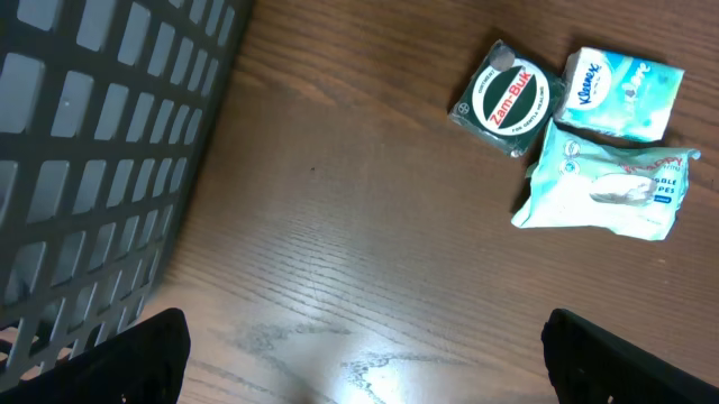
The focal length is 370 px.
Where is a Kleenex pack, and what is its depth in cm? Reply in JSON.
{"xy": [622, 88], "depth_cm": 25.7}
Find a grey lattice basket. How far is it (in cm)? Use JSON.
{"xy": [116, 63], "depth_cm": 15.4}
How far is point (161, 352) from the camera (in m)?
0.085
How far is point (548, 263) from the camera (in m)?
0.300
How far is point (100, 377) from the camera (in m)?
0.068
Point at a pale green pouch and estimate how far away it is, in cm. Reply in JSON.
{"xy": [608, 186], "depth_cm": 25.8}
